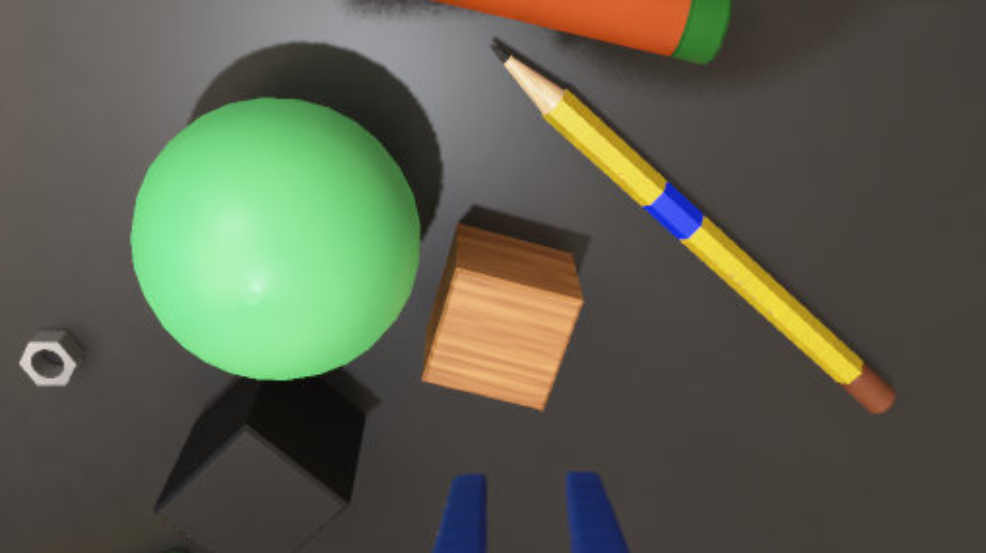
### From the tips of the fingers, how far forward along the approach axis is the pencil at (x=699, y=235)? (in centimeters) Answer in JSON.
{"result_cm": 13}

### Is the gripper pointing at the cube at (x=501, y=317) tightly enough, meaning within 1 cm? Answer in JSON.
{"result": false}

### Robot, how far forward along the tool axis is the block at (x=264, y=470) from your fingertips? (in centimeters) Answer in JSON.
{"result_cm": 10}

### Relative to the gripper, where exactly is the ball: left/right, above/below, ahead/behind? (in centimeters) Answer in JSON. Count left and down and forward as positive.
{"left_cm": 5, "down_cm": 0, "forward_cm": 8}

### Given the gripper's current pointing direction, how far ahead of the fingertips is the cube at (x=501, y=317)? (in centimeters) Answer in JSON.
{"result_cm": 11}

